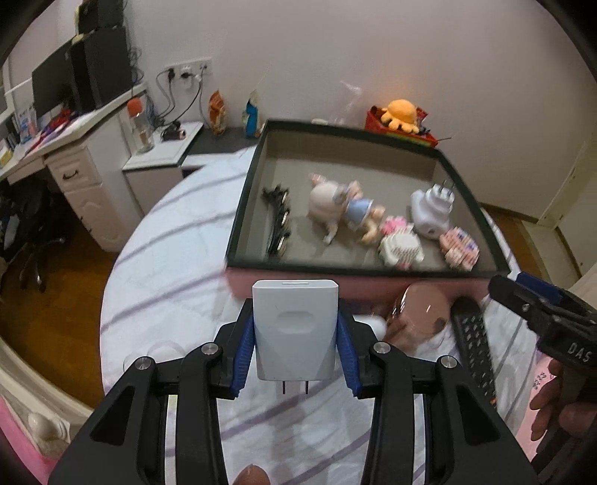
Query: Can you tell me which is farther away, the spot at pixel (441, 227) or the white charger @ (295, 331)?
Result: The spot at pixel (441, 227) is the more distant one.
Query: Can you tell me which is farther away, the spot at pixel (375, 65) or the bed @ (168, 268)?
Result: The spot at pixel (375, 65) is the more distant one.
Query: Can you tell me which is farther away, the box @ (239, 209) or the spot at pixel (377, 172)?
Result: The spot at pixel (377, 172) is the more distant one.
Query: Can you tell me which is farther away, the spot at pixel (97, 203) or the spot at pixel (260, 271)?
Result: The spot at pixel (97, 203) is the more distant one.
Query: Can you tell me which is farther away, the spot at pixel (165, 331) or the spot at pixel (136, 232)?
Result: The spot at pixel (136, 232) is the more distant one.
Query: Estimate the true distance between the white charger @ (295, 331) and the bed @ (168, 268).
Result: Roughly 15.9 cm.
